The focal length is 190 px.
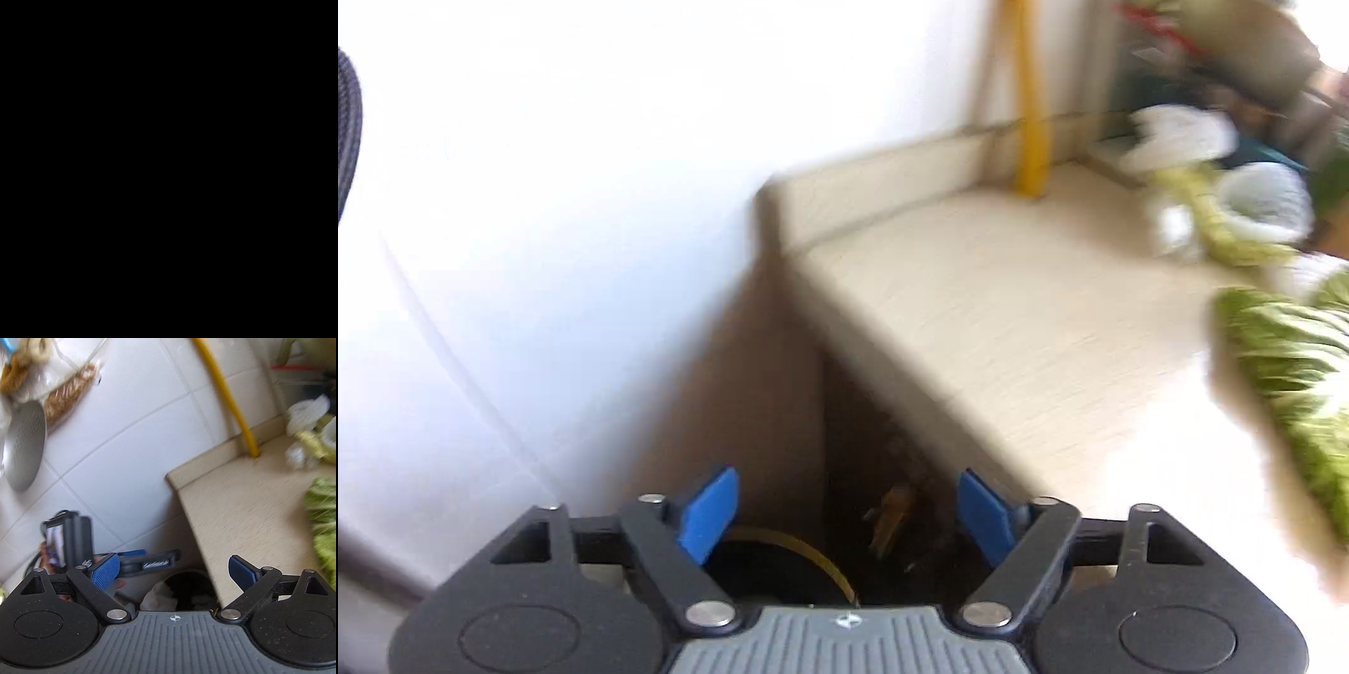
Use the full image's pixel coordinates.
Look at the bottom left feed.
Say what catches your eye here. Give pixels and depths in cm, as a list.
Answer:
- yellow pipe [227, 397]: 32.5 cm

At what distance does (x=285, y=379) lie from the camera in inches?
11.69

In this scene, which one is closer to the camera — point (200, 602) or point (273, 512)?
point (273, 512)

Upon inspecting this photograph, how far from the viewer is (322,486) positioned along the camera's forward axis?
0.194 meters

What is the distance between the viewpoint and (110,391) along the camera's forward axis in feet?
1.000

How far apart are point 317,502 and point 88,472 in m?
0.412

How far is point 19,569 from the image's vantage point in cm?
49.4

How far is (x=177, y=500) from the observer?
460mm

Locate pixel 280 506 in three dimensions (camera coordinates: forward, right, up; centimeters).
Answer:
(25.5, 16.6, 0.0)

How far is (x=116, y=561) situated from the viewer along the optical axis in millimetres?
119

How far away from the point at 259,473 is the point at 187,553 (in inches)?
13.07

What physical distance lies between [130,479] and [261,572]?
1.187 feet

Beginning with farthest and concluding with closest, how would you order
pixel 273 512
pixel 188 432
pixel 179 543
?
pixel 179 543 → pixel 188 432 → pixel 273 512

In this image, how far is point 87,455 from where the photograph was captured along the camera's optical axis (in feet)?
1.203

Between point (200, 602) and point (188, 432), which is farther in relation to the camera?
point (200, 602)

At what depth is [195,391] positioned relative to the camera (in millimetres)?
328

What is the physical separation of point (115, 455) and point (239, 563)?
1.116 feet

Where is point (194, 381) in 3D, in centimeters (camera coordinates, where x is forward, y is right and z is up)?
(31.5, 4.9, 24.2)
